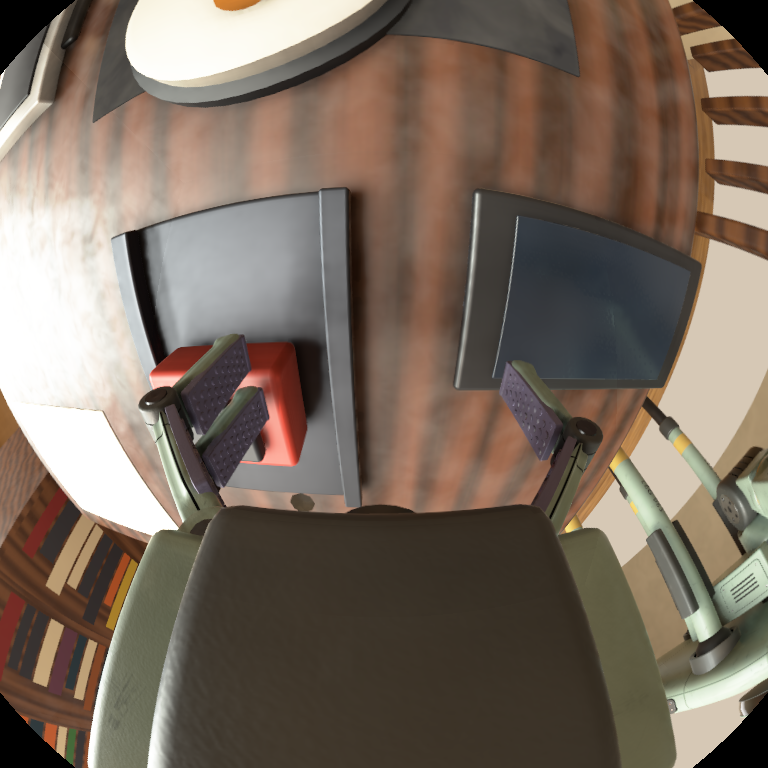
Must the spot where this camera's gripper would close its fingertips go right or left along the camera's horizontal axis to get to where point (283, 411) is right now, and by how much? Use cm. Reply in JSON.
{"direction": "left", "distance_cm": 5.1}

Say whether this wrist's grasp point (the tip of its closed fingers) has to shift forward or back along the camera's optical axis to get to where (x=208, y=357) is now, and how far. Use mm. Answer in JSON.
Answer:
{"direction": "back", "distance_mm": 34}

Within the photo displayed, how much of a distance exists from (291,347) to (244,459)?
71 mm

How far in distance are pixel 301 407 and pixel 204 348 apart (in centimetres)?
7.4

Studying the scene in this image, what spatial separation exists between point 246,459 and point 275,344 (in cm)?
6.9

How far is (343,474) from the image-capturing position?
0.724 feet

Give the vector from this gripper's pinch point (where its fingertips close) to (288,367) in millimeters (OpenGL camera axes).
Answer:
(-50, 6, -25)

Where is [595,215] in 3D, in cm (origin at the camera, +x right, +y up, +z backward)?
(13.3, 10.6, -13.2)

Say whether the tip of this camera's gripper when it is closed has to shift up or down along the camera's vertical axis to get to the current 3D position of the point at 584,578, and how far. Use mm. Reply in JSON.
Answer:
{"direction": "down", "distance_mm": 33}

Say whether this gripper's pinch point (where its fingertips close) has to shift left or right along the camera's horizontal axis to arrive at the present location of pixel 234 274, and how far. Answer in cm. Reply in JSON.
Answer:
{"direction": "left", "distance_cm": 8.5}

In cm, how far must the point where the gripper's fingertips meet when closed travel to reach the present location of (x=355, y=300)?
6.1

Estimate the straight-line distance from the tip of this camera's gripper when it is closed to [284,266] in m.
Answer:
0.08

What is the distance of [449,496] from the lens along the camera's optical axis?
0.891 ft

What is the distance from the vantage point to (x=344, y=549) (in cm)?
1.9

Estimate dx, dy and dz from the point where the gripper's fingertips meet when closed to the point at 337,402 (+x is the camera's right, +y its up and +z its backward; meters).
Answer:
(-0.027, -0.015, -0.052)

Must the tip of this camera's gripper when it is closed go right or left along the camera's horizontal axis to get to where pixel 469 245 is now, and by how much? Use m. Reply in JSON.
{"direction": "right", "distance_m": 0.050}

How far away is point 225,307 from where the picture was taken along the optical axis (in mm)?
162

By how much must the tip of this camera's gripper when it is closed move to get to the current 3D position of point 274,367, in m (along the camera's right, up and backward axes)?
(-0.053, 0.005, -0.010)

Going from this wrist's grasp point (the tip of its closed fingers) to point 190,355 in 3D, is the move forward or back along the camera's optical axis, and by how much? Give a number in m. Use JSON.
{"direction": "forward", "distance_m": 0.022}

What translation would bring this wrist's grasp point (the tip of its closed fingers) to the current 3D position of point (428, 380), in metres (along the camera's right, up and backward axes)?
(0.033, -0.001, -0.068)
